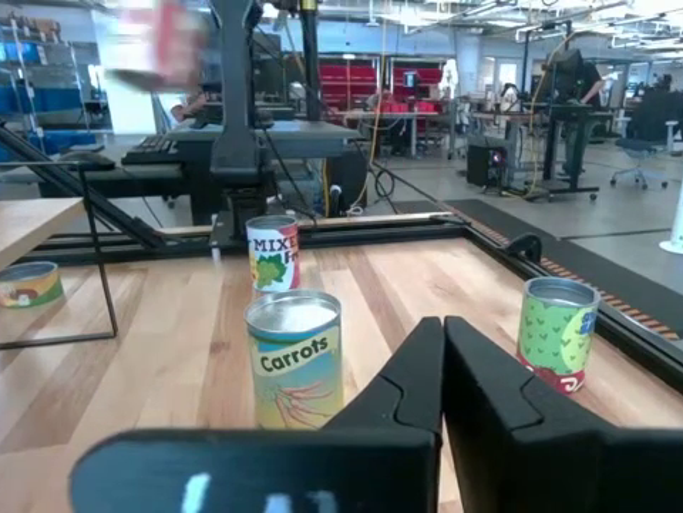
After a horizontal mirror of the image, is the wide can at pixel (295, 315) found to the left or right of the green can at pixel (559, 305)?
right
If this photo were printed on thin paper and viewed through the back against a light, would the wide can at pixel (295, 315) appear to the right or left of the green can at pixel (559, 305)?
right
